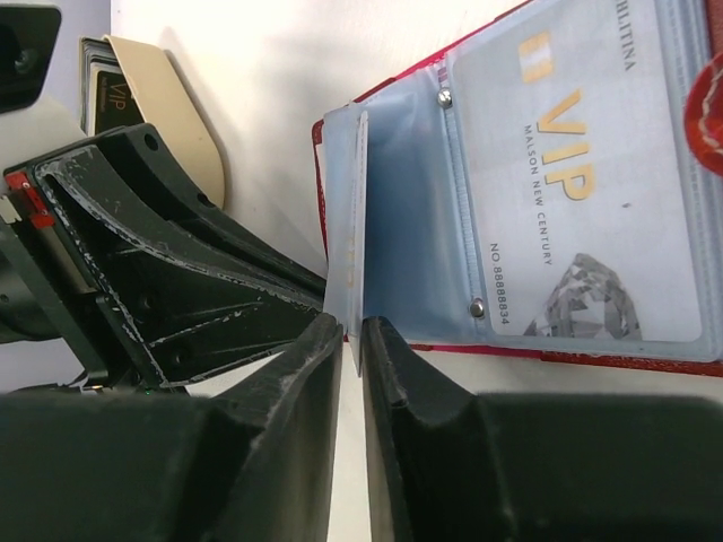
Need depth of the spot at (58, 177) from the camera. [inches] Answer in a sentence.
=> That's 5.6 in.
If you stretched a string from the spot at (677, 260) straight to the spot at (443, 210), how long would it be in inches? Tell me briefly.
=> About 2.6 in apart.
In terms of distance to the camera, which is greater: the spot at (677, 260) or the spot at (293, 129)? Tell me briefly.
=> Probably the spot at (293, 129).
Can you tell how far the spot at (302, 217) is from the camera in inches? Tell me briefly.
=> Somewhere near 8.7 in.
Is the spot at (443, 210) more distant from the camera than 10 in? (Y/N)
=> N
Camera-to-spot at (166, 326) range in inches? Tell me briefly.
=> Close to 6.8 in.
